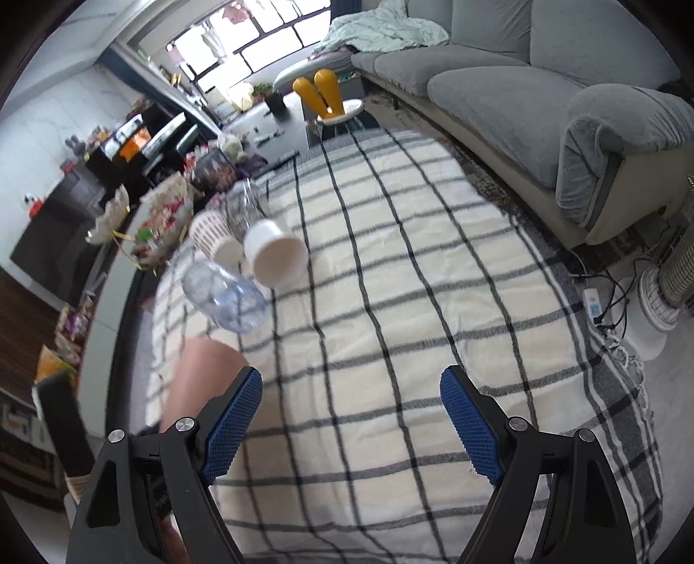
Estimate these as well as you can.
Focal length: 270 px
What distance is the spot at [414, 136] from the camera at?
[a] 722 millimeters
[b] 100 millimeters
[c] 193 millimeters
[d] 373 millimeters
[d] 373 millimeters
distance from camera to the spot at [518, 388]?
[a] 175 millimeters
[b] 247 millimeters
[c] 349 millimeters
[a] 175 millimeters
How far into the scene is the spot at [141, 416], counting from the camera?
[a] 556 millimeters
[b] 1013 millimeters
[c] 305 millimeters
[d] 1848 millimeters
[b] 1013 millimeters
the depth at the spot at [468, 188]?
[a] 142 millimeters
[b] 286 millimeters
[b] 286 millimeters
